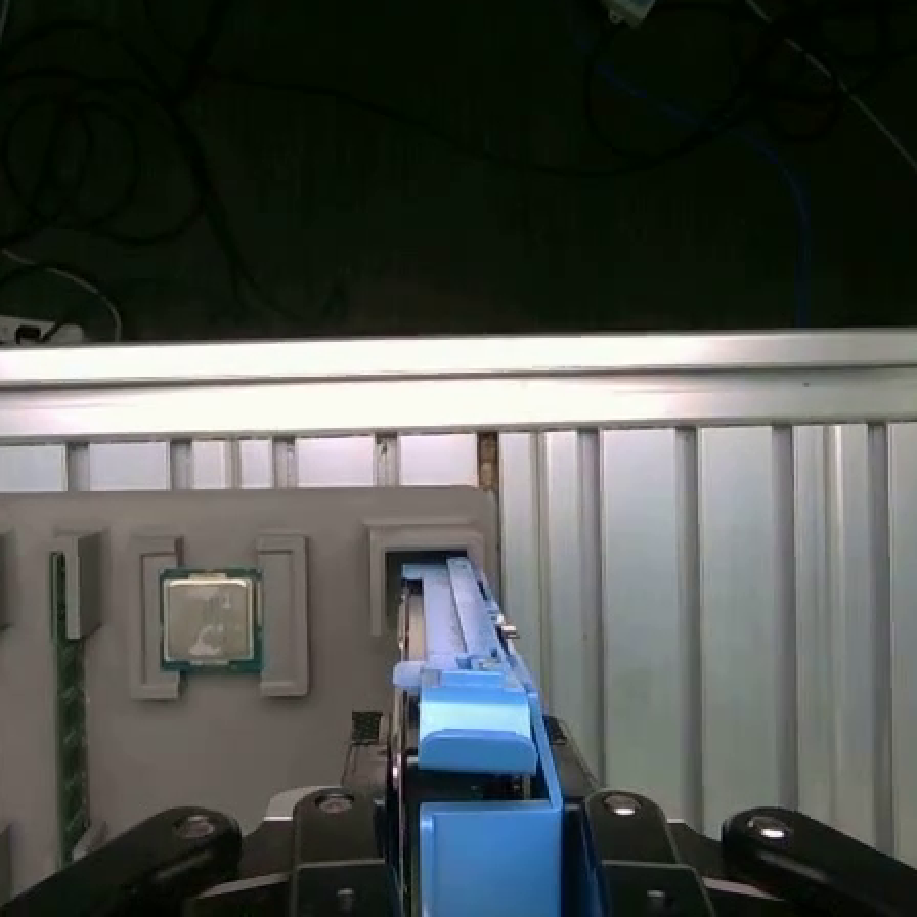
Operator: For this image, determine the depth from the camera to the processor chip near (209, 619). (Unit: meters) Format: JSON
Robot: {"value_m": 0.295}
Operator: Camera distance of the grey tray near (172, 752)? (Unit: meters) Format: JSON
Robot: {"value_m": 0.307}
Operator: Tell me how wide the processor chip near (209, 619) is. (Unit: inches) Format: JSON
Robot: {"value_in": 1.4}
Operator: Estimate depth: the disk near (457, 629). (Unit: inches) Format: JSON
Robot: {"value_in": 7.2}
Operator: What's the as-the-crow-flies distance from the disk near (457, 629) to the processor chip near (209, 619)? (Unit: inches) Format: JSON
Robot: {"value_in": 5.6}
